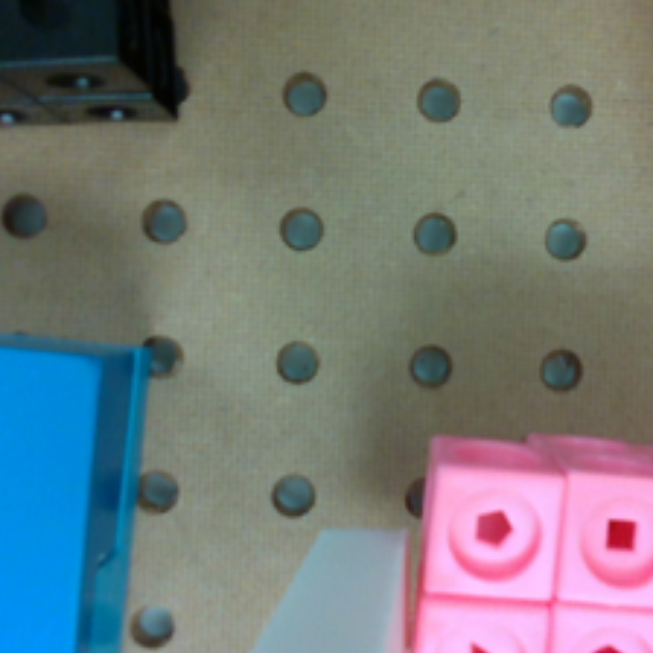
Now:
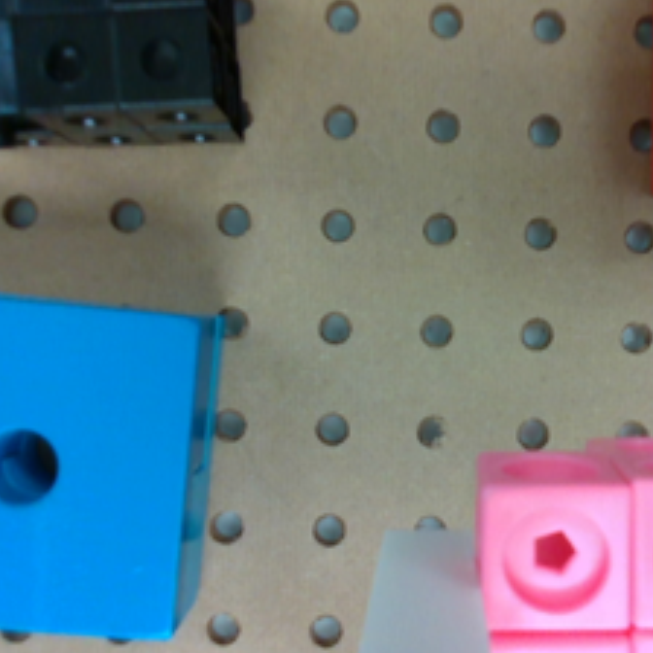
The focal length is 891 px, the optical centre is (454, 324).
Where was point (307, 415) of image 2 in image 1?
[260, 477]
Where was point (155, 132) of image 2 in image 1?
[55, 106]
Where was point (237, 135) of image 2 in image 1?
[168, 110]
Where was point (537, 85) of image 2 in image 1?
[561, 47]
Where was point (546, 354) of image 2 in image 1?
[574, 395]
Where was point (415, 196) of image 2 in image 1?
[402, 191]
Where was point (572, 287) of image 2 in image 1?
[607, 308]
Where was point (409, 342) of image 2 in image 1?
[395, 381]
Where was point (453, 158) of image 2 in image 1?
[452, 142]
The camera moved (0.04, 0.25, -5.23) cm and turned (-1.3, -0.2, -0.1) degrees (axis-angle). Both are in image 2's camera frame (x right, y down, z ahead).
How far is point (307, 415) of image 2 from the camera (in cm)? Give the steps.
Same point in image 1: (260, 477)
Lens distortion: small
Without the rotation = (260, 477) rotated by (1.3, 0.2, 0.1) degrees = (264, 456)
Disparity in x = 264 - 307 = -43 px
Pixels from centre = 264 - 454 = -190 px
Depth = (focal length * move right - pixels from centre * move ahead) / disparity = (891 * 0.04 - (-190) * (-5.23)) / (-43) = (35.64 - 993.7) / (-43) = -958.06 / (-43) = 22.3 cm
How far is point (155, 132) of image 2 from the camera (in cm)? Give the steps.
Same point in image 1: (55, 106)
Lens distortion: small
Without the rotation = (55, 106) rotated by (1.3, 0.2, 0.1) degrees = (57, 84)
Disparity in x = 57 - 155 = -98 px
Pixels from centre = 57 - 454 = -397 px
Depth = (focal length * move right - pixels from centre * move ahead) / disparity = (891 * 0.04 - (-397) * (-5.23)) / (-98) = (35.64 - 2076.31) / (-98) = -2040.67 / (-98) = 20.8 cm
